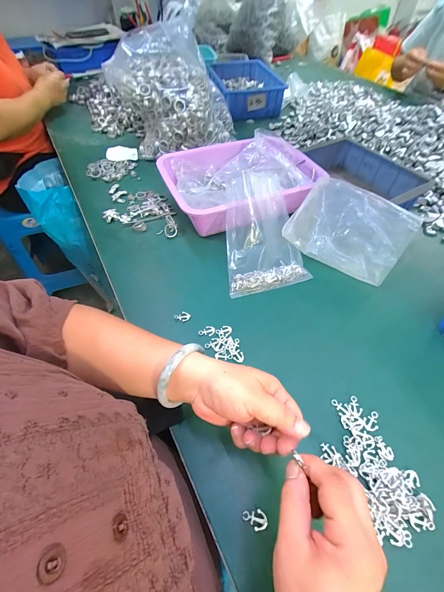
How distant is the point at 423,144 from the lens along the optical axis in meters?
0.61

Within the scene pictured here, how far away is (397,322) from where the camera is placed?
0.40 meters

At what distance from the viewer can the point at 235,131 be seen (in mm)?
826

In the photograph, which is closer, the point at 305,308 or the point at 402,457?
the point at 402,457

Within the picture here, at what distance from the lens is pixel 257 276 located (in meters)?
0.43

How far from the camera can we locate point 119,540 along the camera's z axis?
154 mm

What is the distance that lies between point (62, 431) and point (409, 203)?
669 mm

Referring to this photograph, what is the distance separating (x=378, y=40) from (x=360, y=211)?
1889 mm

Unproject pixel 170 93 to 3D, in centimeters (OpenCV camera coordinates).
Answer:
(-11.5, -45.2, 58.0)

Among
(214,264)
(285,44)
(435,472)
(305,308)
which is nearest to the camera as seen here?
(435,472)

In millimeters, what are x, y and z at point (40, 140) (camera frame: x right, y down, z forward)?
(-583, -499, 835)

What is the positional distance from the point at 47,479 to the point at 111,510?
4.4 centimetres

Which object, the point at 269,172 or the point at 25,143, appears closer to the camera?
the point at 269,172

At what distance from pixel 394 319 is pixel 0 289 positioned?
50.6 cm

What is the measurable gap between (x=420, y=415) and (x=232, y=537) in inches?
10.29

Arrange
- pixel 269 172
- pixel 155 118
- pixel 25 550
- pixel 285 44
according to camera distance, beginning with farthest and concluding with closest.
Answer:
pixel 285 44
pixel 155 118
pixel 269 172
pixel 25 550

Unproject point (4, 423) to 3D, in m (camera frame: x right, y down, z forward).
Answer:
(-0.127, 0.074, 0.151)

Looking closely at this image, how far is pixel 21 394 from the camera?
0.562 ft

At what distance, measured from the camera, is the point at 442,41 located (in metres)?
0.90

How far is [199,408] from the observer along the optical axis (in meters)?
0.25

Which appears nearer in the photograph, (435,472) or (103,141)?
(435,472)

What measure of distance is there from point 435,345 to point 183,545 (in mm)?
402

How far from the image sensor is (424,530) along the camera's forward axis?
0.26m
